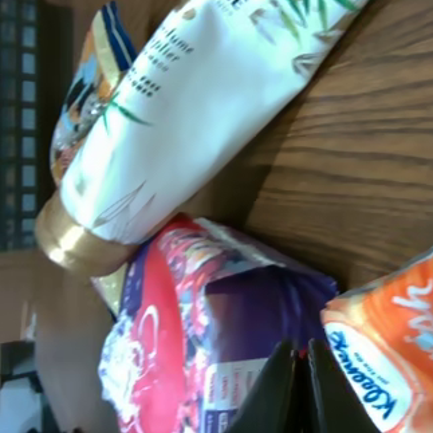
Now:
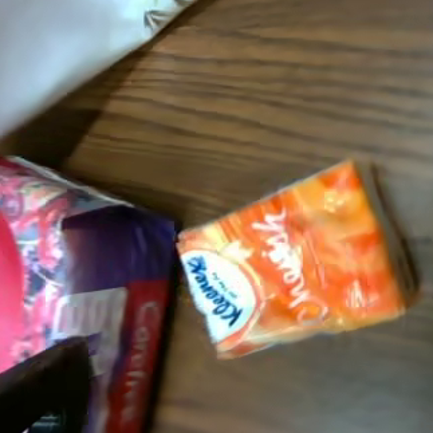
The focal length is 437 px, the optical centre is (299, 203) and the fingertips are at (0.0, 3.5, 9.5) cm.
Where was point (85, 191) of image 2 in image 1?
[242, 250]
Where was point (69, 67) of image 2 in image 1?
[231, 130]
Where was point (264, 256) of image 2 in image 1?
[409, 341]
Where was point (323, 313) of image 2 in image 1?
out of view
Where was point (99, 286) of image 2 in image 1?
[249, 354]
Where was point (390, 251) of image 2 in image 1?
out of view
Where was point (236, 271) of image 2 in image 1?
[380, 354]
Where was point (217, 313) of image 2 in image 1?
[368, 400]
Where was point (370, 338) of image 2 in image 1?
out of view
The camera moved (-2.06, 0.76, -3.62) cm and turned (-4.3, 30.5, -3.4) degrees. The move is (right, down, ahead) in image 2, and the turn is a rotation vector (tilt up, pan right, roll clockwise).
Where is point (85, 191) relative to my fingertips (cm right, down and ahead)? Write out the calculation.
Match in image 1: (242, 250)
Lens distortion: small
With the camera's turn undone = (242, 250) rotated by (4.3, -30.5, 3.4) degrees = (-43, 211)
Disparity in x = -43 - 85 = -128 px
Pixels from centre = -43 - 299 = -342 px
Depth = (focal length × move right - pixels from centre × move ahead) / disparity = (437 × (-2.06) - (-342) × (-3.62)) / (-128) = (-900.22 - 1238.04) / (-128) = -2138.26 / (-128) = 16.7 cm
Right of the camera = (x - centre x) × depth / focal length = (85 - 299) × 16.7 / 437 = -8.2 cm
Down from the camera = (y - centre y) × depth / focal length = (191 - 203) × 16.7 / 437 = -0.5 cm
From the fingertips = (right, down, depth) - fingertips = (-8.2, -0.5, 16.7) - (0.0, 3.5, 9.5) = (-8.2, -4.0, 7.2) cm
Between the fingers? no
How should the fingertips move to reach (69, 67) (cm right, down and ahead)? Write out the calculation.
Match in image 1: (231, 130)
Lens distortion: small
With the camera's turn undone = (231, 130) rotated by (4.3, -30.5, 3.4) degrees = (-56, 56)
Disparity in x = -56 - 69 = -125 px
Pixels from centre = -56 - 299 = -355 px
Depth = (focal length × move right - pixels from centre × move ahead) / disparity = (437 × (-2.06) - (-355) × (-3.62)) / (-125) = (-900.22 - 1285.1) / (-125) = -2185.32 / (-125) = 17.5 cm
Right of the camera = (x - centre x) × depth / focal length = (69 - 299) × 17.5 / 437 = -9.2 cm
Down from the camera = (y - centre y) × depth / focal length = (67 - 203) × 17.5 / 437 = -5.4 cm
From the fingertips = (right, down, depth) - fingertips = (-9.2, -5.4, 17.5) - (0.0, 3.5, 9.5) = (-9.2, -8.9, 8.0) cm
Between the fingers? no
